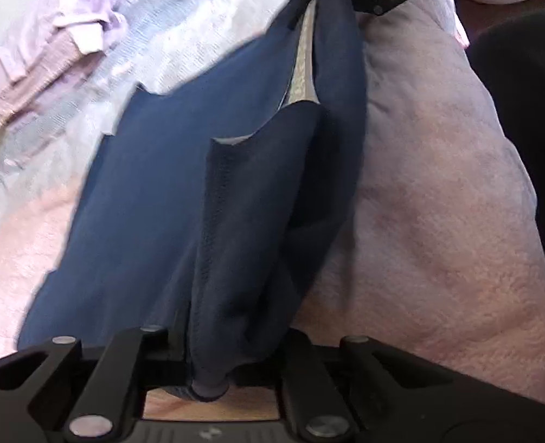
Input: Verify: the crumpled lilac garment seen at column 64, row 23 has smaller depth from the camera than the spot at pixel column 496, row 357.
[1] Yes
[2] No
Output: [2] No
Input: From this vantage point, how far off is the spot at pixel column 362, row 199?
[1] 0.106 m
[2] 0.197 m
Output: [2] 0.197 m
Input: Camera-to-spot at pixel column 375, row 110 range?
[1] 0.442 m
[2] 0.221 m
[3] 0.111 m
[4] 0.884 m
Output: [2] 0.221 m
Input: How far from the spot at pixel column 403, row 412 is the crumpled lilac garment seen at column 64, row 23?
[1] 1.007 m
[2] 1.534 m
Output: [1] 1.007 m
